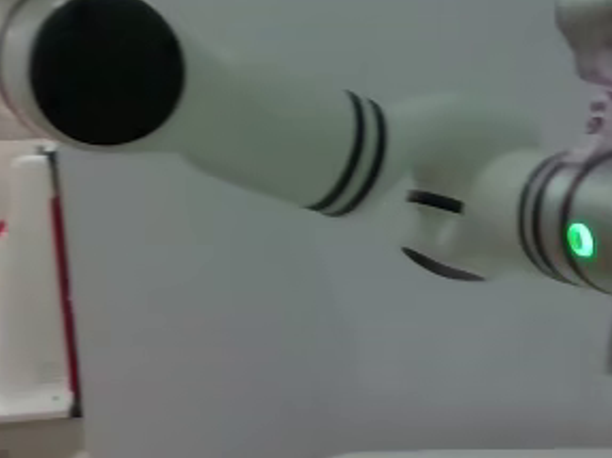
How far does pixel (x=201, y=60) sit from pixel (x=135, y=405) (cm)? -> 41.0
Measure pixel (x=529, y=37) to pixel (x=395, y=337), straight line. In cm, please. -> 21.4
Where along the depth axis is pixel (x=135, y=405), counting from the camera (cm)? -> 86.9
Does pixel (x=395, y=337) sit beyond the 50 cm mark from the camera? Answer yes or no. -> Yes
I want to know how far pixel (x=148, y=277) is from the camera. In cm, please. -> 84.5
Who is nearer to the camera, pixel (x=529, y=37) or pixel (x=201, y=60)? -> pixel (x=201, y=60)
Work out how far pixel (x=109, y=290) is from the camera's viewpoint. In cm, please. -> 84.9
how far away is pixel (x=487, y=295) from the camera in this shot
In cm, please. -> 83.2
